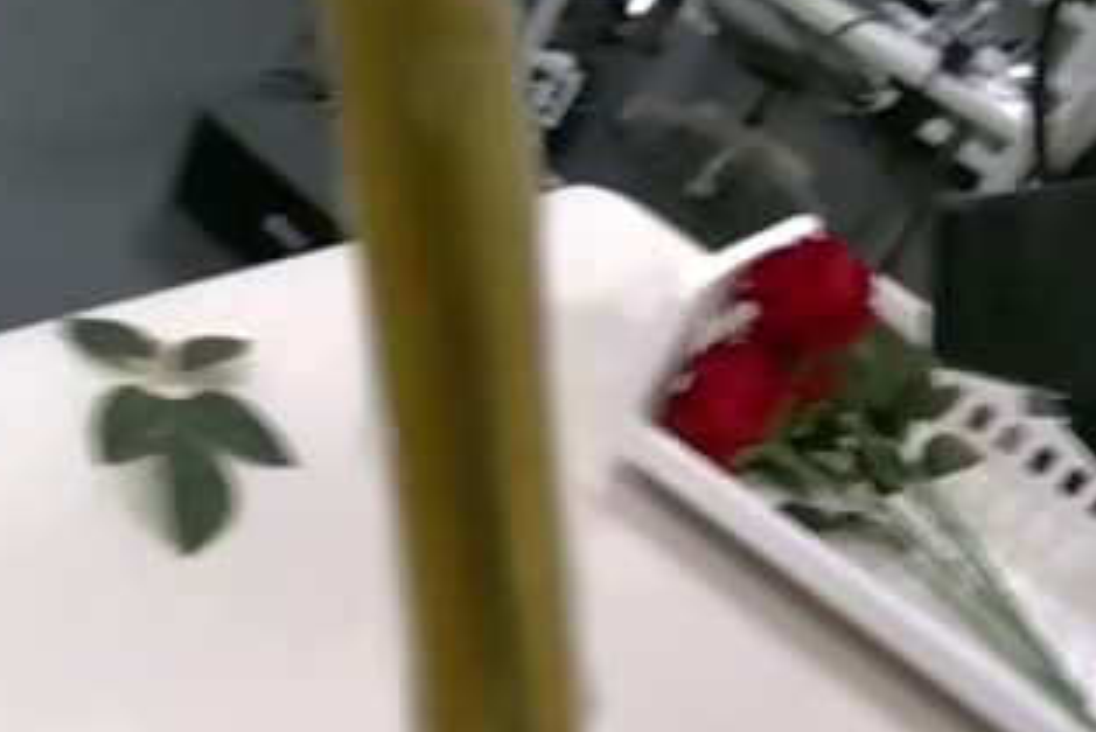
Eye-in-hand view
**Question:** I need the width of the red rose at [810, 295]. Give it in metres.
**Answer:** 0.073

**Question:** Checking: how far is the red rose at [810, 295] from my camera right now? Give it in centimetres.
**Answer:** 82.5

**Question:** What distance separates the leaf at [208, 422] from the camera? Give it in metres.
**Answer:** 0.645

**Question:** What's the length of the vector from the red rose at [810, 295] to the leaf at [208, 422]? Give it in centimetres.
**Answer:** 36.9

